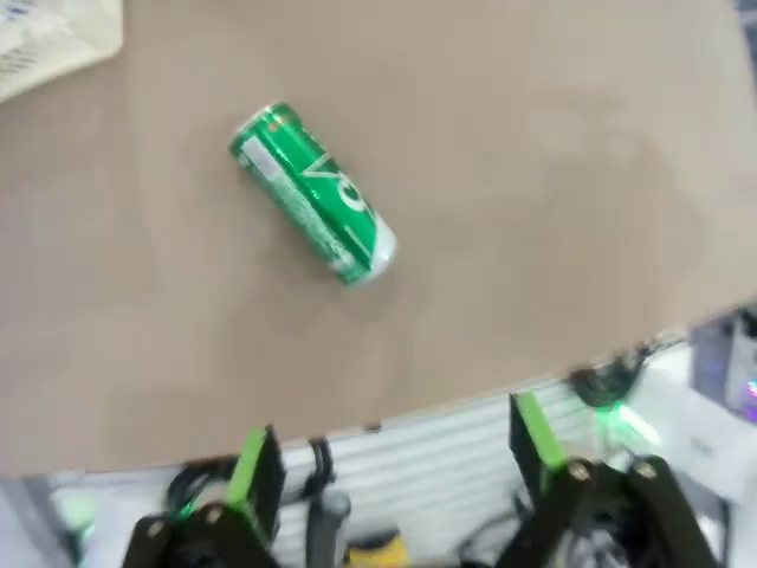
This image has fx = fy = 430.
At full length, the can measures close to 13.6 cm.
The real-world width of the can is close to 4.8 cm.
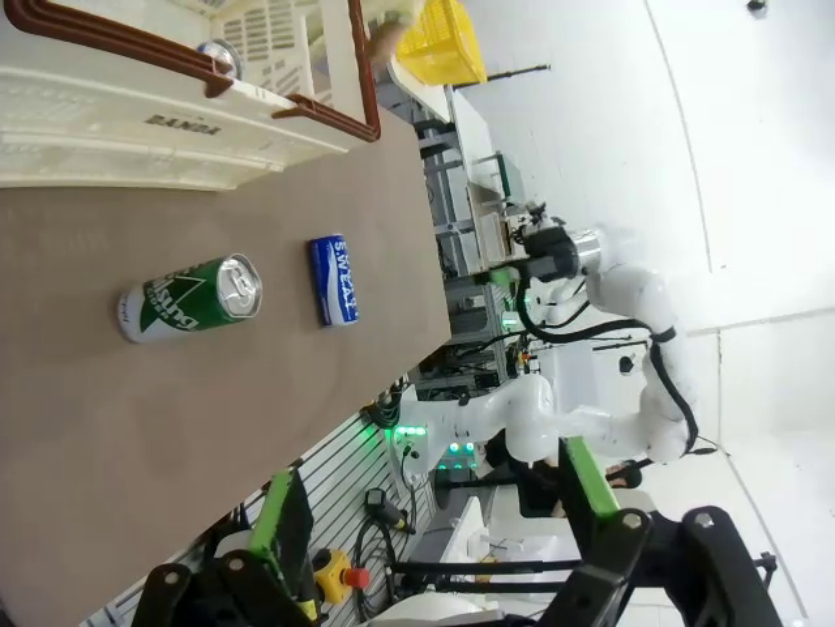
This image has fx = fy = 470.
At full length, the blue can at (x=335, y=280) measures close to 12.9 cm.
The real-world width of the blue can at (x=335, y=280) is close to 5.4 cm.
